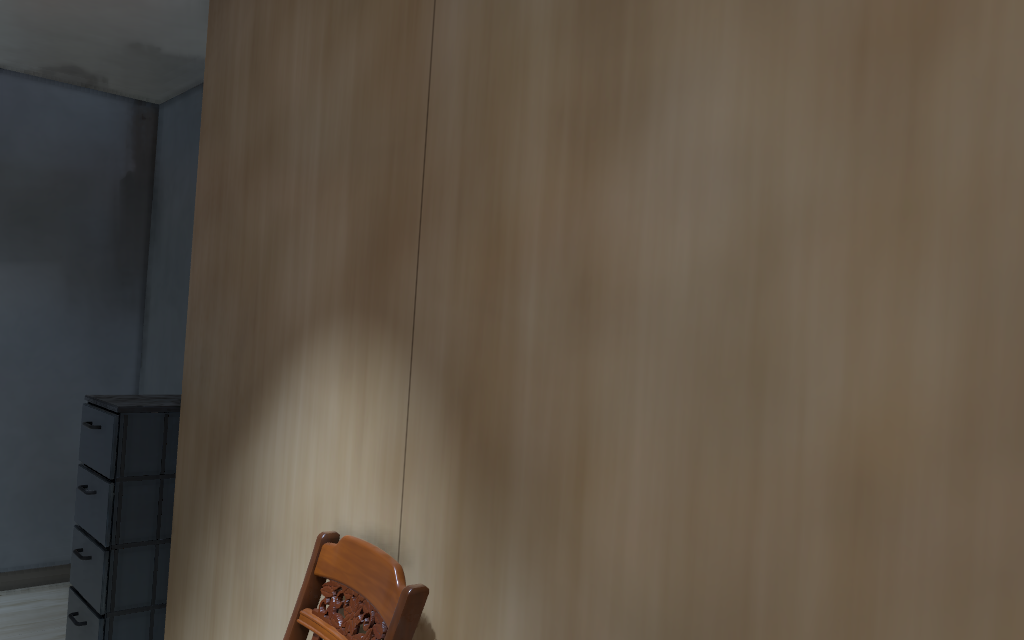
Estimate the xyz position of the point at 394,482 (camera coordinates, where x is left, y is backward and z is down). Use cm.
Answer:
(23.3, -159.6, 32.2)

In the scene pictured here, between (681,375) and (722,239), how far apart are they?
19.1 cm

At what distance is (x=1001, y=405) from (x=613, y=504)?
0.535 meters

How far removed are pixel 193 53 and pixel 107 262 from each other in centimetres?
133.0

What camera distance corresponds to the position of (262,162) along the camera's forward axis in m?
2.144

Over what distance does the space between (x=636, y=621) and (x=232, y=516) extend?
54.26 inches

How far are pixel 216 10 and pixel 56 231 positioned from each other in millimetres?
2123

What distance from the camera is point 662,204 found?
3.745ft

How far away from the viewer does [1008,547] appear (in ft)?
2.613

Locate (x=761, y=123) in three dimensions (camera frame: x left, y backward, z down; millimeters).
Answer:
(-319, -1031, -252)

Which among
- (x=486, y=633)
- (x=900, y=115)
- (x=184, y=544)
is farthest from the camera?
(x=184, y=544)

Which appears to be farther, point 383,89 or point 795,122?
point 383,89

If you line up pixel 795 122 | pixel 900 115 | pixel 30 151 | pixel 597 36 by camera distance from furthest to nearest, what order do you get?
1. pixel 30 151
2. pixel 597 36
3. pixel 795 122
4. pixel 900 115

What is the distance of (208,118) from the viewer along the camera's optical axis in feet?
8.042

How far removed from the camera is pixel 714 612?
1039mm

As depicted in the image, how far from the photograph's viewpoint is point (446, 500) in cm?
146.9

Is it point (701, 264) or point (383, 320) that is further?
point (383, 320)

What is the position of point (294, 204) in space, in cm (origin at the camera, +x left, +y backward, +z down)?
(53.8, -199.1, -28.5)

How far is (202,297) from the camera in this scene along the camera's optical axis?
7.878ft

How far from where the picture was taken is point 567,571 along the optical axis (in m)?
1.235

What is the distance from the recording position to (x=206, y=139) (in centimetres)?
245.3

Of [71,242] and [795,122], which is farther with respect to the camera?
[71,242]

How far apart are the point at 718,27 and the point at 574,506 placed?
0.720 metres
